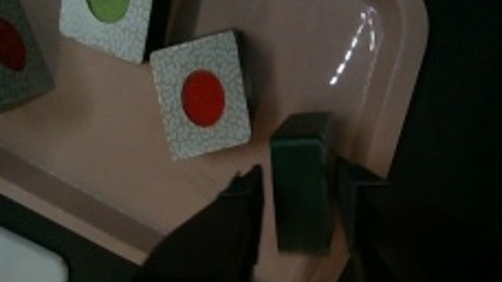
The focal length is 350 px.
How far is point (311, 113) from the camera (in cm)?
16.8
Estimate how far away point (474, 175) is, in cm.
18.0
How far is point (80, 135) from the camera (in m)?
0.18
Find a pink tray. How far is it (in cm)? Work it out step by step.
Position in the image: (326, 25)
Edge pixels: (47, 59), (419, 59)
Span in pixels = 419 − 47 = 372 px
True span ≈ 18.2 cm
Depth = focal length × true span / span in pixels = 350 × 18.2 / 372 = 17.1 cm
